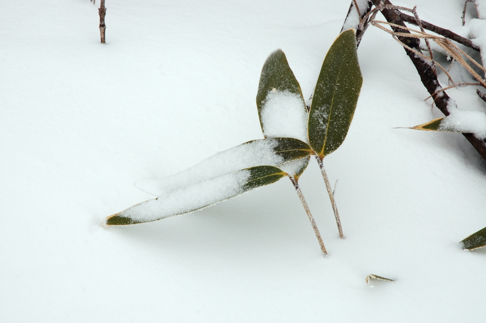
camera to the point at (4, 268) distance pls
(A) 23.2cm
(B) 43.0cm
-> (B) 43.0cm
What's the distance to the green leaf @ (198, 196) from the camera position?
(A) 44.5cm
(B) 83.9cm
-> (A) 44.5cm
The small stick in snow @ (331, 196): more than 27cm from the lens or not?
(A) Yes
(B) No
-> (A) Yes
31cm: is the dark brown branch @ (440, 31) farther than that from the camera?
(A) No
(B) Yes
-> (B) Yes
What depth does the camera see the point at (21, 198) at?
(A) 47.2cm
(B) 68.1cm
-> (A) 47.2cm
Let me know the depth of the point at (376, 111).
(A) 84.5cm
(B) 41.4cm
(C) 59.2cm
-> (C) 59.2cm
